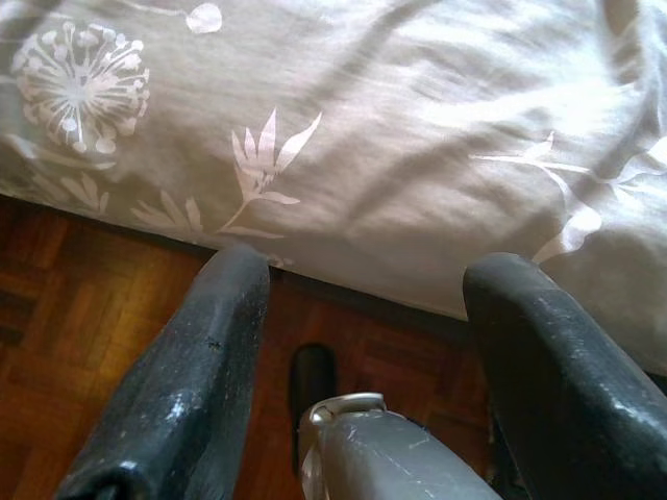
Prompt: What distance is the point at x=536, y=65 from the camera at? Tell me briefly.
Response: 0.266m from the camera.

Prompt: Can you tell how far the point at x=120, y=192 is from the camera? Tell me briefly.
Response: Maybe 0.295m.

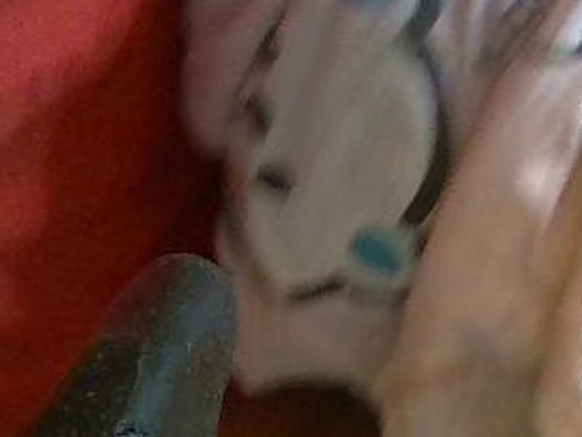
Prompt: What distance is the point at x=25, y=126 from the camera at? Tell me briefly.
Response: 0.327m from the camera.

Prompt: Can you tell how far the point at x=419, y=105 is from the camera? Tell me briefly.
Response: Maybe 0.326m.

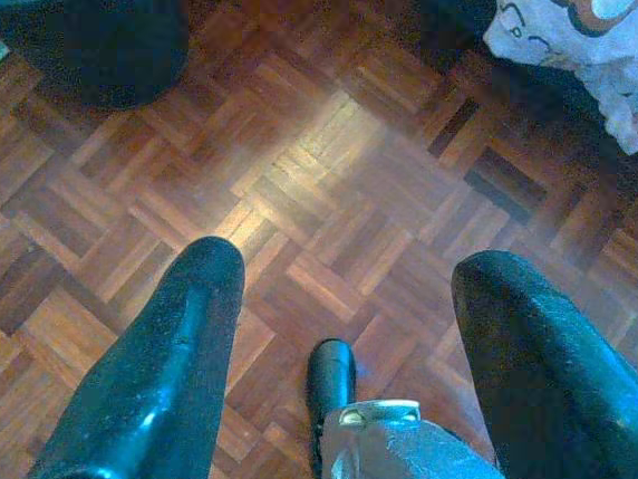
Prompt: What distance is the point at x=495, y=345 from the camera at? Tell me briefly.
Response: 0.082m from the camera.

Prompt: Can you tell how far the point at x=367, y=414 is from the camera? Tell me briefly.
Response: Maybe 0.358m.

